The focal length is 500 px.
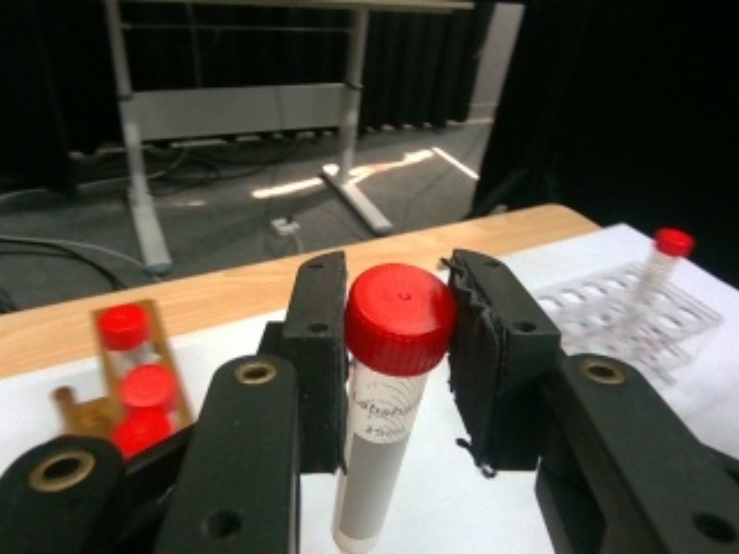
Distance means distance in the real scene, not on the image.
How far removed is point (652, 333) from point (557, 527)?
0.334 m

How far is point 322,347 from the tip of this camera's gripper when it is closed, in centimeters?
4.3

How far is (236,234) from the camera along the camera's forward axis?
5.318 feet

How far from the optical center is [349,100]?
174.6 cm

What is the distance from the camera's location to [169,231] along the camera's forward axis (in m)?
1.579

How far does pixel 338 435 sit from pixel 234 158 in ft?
6.950

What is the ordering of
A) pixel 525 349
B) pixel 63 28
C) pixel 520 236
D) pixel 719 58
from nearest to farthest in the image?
pixel 525 349, pixel 520 236, pixel 719 58, pixel 63 28

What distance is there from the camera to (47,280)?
1.337 meters

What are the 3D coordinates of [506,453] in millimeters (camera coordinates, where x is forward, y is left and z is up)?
(80, -22, -28)

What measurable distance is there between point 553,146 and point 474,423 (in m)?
1.590

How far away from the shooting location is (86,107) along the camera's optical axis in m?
1.823

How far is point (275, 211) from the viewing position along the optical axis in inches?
69.52

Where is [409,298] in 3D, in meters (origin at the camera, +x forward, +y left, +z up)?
(0.091, -0.007, -0.004)

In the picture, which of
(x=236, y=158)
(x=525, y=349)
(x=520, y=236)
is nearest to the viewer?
(x=525, y=349)

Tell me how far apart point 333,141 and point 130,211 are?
3.271 feet

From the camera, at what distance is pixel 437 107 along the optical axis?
2560 mm

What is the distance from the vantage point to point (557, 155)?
153.3 centimetres

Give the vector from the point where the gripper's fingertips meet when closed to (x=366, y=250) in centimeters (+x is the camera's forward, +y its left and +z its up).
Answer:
(43.9, 1.0, 3.7)

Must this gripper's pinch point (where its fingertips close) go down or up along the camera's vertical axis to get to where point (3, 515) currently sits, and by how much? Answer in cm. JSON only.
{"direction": "down", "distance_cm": 1.6}

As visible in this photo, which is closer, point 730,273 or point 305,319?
point 305,319

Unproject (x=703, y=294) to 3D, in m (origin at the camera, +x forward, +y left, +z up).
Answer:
(0.528, -0.344, -0.018)

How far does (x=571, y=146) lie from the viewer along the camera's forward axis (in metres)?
1.484

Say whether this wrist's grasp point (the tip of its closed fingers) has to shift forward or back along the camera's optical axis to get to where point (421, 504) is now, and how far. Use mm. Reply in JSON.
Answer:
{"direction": "forward", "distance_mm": 189}

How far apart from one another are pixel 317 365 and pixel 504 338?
28 millimetres

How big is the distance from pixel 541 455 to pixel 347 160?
186.4cm

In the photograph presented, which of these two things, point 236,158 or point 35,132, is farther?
point 236,158
